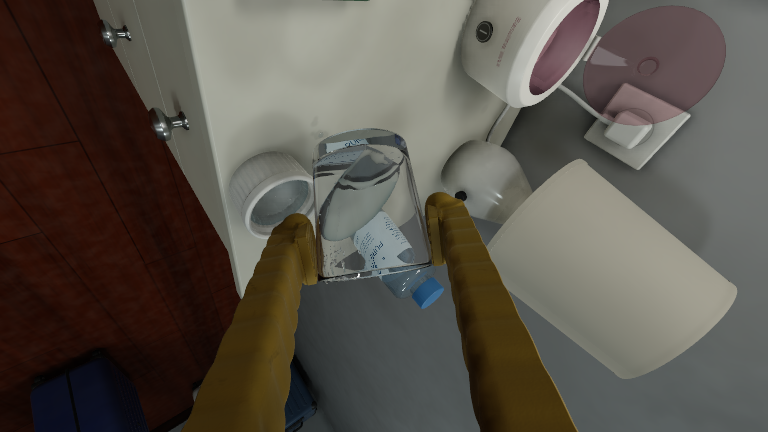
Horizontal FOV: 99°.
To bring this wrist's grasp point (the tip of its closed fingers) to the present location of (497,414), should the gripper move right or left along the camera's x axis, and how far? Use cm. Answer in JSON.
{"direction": "right", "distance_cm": 3.4}

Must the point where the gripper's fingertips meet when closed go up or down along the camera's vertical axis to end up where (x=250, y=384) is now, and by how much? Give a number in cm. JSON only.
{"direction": "down", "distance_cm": 3.4}

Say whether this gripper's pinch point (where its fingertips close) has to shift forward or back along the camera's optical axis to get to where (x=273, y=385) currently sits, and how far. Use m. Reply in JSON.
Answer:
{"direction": "back", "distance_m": 0.135}

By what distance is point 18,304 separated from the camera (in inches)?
44.07

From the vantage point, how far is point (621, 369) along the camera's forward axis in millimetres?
361

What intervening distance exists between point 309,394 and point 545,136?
2515 millimetres

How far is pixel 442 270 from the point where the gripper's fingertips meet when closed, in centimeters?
65.3

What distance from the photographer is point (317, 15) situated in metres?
0.23

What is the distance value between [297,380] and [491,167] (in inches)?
99.20

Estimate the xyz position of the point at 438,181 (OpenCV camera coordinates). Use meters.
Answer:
(0.088, -0.056, 0.531)

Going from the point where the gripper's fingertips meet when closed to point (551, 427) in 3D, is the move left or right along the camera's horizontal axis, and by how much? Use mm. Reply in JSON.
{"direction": "right", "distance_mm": 43}

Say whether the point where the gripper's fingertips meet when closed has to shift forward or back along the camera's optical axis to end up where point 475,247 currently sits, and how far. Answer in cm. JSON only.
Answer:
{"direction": "back", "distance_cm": 8.3}

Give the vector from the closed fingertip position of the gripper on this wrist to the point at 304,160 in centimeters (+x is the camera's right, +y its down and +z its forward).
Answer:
(-6.7, -6.4, 8.1)

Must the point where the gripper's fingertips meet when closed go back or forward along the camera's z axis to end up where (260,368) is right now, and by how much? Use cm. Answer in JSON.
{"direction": "back", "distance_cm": 13.8}

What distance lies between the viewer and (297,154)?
30.4 cm

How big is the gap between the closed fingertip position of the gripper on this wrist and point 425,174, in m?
0.27

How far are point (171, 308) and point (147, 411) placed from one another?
1.06 m

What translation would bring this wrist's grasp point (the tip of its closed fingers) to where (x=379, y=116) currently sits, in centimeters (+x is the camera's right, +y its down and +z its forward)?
(0.5, -11.4, 10.6)

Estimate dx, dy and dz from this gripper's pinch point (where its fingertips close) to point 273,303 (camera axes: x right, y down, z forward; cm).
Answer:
(-3.4, 2.3, -10.4)

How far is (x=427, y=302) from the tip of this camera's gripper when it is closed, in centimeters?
15.3
